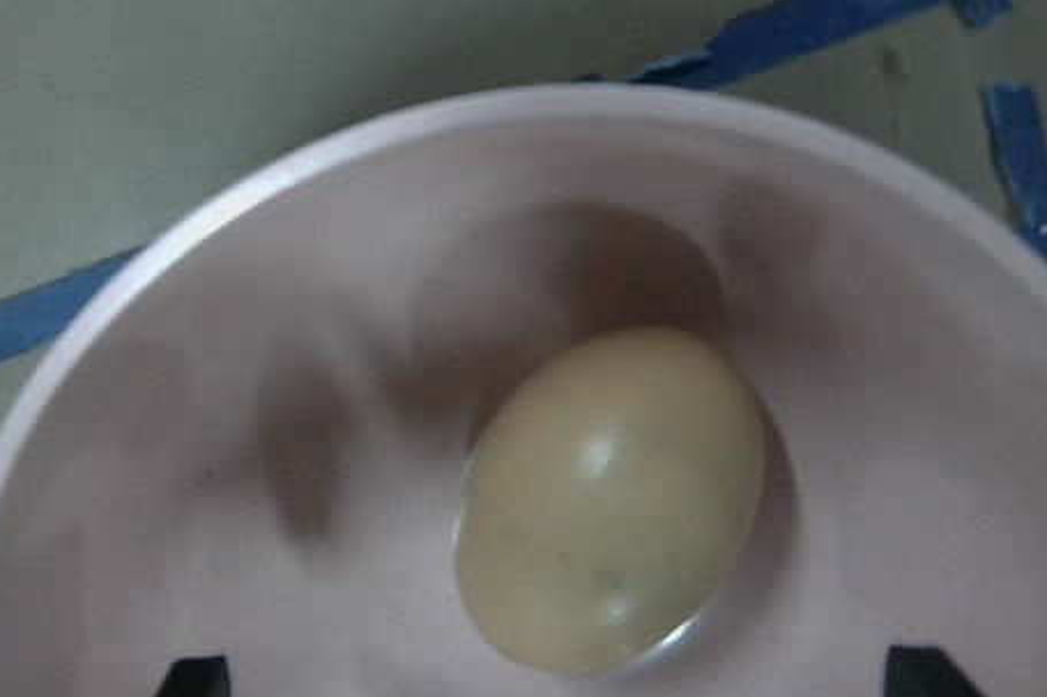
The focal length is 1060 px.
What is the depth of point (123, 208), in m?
0.183
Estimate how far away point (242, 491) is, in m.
0.177
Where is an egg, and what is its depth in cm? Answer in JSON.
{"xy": [615, 472], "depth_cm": 15.4}
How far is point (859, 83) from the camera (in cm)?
17.9
